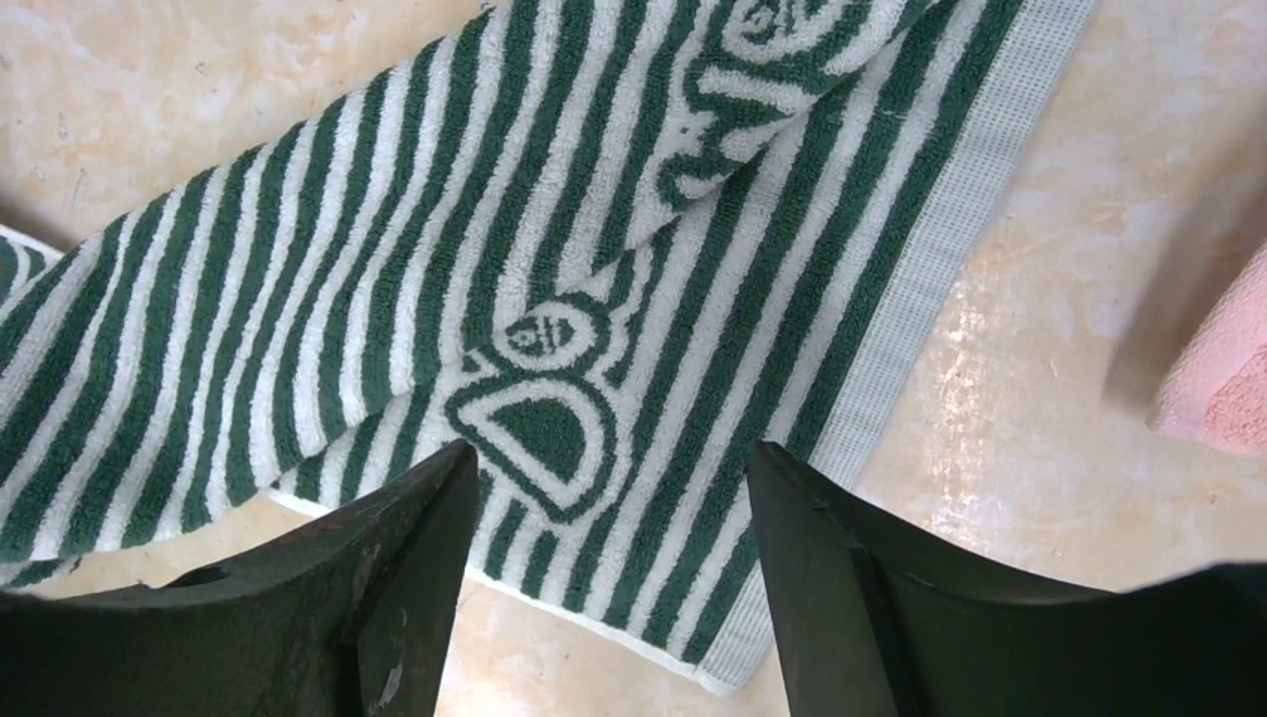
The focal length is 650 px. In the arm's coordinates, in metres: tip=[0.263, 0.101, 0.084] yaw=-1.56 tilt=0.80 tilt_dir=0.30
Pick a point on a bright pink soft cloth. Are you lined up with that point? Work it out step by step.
Bright pink soft cloth: pixel (1212, 399)
Spot straight below the gripper: (680, 401)
Error right in the image ≈ 0.142 m
Error up in the image ≈ 0.010 m
Image right, in the arm's axes = (cos(yaw), sin(yaw)) = (cos(-1.56), sin(-1.56)) = (0.011, -1.000)
Image up, in the arm's axes = (-sin(yaw), cos(yaw)) = (1.000, 0.011)
Move = error right × image right + error up × image up = 0.142 × (0.011, -1.000) + 0.010 × (1.000, 0.011) = (0.012, -0.142) m
New position = tip + move = (0.263, 0.101) + (0.012, -0.142) = (0.275, -0.041) m
Distance to move = √(0.012² + (-0.142)²) = 0.143 m
Lined up (within 0.02 m)? 0.143 ≥ 0.02, so no
